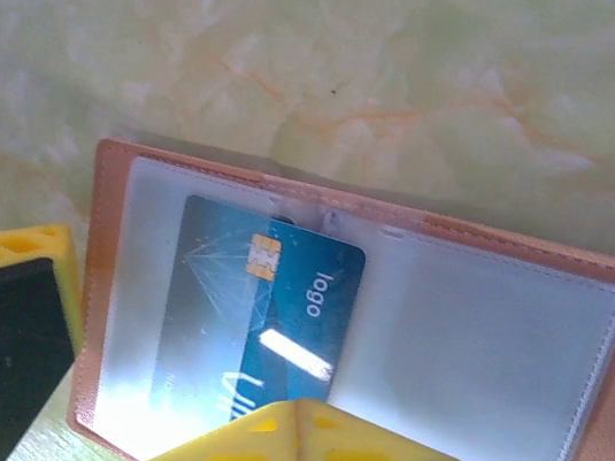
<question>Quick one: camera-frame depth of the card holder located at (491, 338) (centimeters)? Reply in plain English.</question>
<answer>Estimated at 10.7 centimeters.</answer>
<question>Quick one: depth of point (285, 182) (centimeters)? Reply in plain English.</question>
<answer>Estimated at 12.5 centimeters.</answer>
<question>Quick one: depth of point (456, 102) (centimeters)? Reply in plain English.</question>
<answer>Estimated at 10.9 centimeters.</answer>
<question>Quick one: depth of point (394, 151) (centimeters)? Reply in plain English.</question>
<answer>Estimated at 11.5 centimeters.</answer>
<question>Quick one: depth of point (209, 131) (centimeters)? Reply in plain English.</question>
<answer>Estimated at 13.3 centimeters.</answer>
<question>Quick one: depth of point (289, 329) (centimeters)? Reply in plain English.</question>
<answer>Estimated at 12.6 centimeters.</answer>
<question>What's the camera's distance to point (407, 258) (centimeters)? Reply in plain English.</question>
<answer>Roughly 11.3 centimeters from the viewpoint.</answer>
